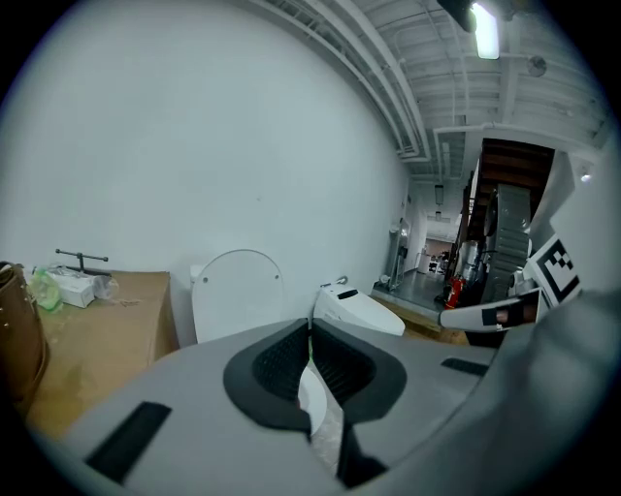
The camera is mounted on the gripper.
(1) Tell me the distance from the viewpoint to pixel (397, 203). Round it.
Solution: about 220 centimeters
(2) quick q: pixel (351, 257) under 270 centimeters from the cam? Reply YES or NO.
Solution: YES
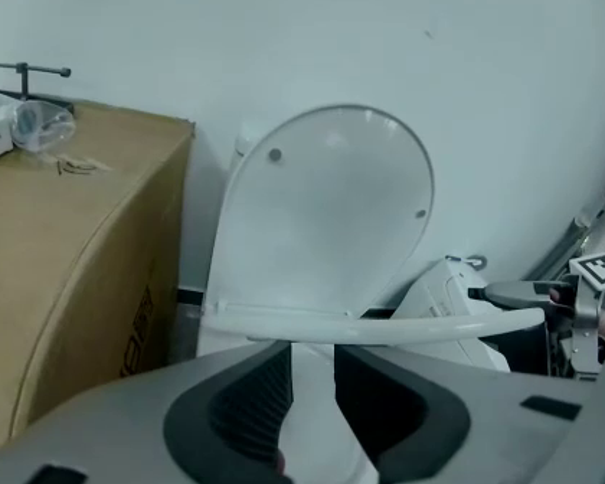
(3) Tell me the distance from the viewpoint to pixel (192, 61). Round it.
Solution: about 31 centimeters
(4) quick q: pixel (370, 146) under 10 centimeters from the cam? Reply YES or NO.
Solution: NO
